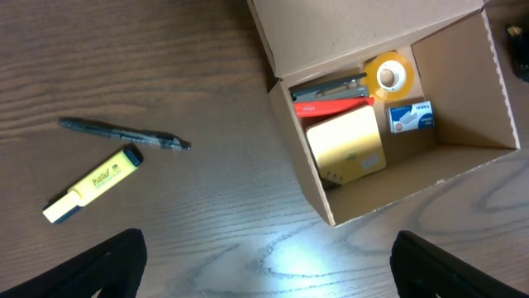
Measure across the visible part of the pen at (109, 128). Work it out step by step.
True span: about 14.7 cm
Opposite edges: (59, 119), (191, 145)
Apparent span = sqrt((191 - 59)^2 + (145 - 119)^2) = 135 px
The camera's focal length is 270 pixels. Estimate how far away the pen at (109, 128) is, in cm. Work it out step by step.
Distance from the camera = focal length * true span / apparent span = 270 * 14.7 / 135 = 29.4 cm
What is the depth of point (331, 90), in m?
0.31
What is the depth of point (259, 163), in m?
0.32
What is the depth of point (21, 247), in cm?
30.3
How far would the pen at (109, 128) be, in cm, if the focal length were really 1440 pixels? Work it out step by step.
Distance from the camera = focal length * true span / apparent span = 1440 * 14.7 / 135 = 156.8 cm
